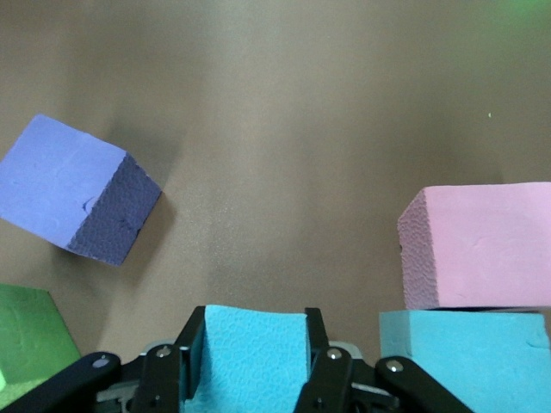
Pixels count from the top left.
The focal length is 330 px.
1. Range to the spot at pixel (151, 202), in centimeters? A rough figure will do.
The spot at pixel (151, 202) sits about 22 cm away.
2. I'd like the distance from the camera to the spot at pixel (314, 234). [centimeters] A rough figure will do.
The spot at pixel (314, 234) sits about 22 cm away.
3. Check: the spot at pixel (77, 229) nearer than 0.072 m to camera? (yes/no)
no
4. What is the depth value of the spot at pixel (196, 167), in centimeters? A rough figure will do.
Roughly 24 cm from the viewpoint.
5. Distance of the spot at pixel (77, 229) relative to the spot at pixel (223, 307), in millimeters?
It comes to 84 mm.
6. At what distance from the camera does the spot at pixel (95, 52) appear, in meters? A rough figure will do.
Approximately 0.27 m.
